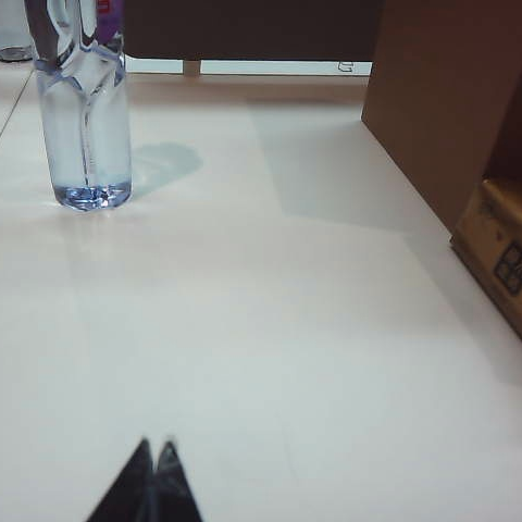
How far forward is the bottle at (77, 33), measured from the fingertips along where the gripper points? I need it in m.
0.274 meters
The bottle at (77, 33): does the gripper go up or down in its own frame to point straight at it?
up
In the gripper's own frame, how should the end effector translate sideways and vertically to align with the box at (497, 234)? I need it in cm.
right by 19.2 centimeters, then down by 5.7 centimeters
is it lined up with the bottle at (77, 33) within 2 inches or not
no
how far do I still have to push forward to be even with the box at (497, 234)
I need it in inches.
8.6 inches
